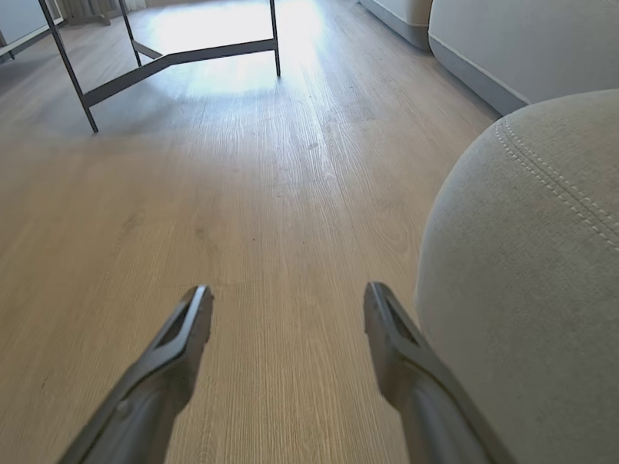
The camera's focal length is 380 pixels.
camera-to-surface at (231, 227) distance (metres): 0.76
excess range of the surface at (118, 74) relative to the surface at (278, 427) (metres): 1.12
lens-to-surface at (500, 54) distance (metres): 0.91
